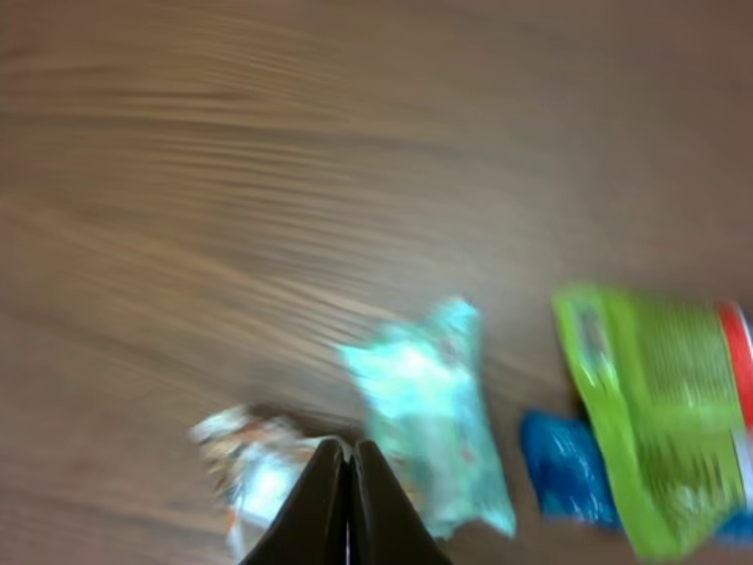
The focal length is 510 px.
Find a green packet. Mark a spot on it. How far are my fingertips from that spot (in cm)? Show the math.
Where the fingertips would meet: pixel (344, 467), depth ≈ 9.5 cm
Green packet: pixel (661, 358), depth ≈ 27.1 cm
Ahead = object depth - fingertip depth = 27.1 - 9.5 = 17.6 cm
Right of the fingertips ≈ 16.9 cm
Down from the fingertips ≈ 0.7 cm
Total distance = sqrt(ahead^2 + right^2 + down^2) = sqrt(17.6^2 + 16.9^2 + 0.7^2) = 24.4 cm
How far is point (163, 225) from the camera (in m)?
0.370
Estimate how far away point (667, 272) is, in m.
0.308
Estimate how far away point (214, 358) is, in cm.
35.0
